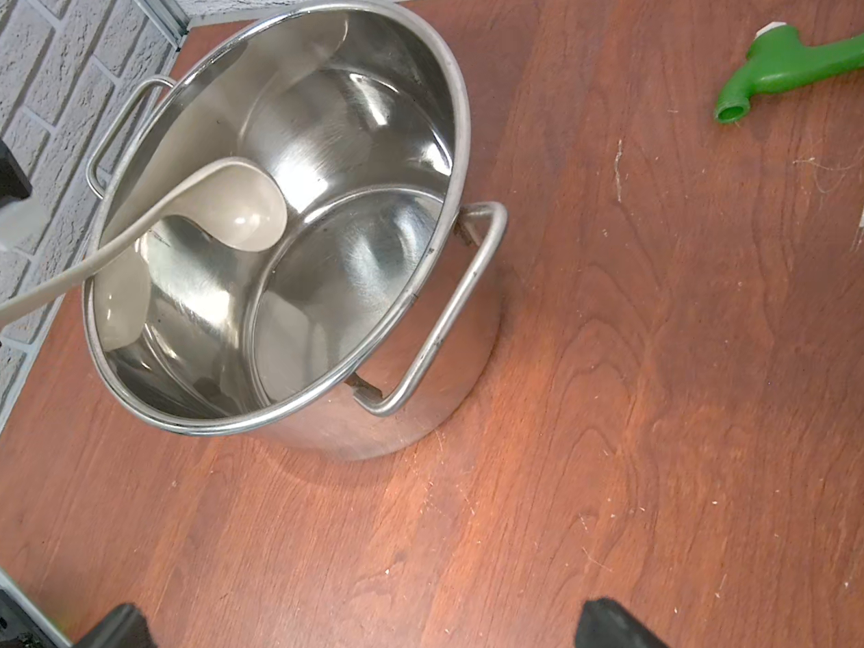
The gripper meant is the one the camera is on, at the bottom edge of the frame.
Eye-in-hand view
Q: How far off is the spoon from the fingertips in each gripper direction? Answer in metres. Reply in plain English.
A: Approximately 0.114 m left, 0.034 m up and 0.330 m forward.
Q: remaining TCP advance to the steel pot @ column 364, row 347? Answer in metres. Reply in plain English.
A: Something like 0.143 m.
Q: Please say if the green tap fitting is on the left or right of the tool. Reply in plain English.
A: I'd say right.
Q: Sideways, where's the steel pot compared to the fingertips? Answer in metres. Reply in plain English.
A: Just about 0.004 m left.
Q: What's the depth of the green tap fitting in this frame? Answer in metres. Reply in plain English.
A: Maybe 0.314 m.
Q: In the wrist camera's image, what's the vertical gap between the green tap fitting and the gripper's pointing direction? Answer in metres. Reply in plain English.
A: Offset is 0.120 m up.
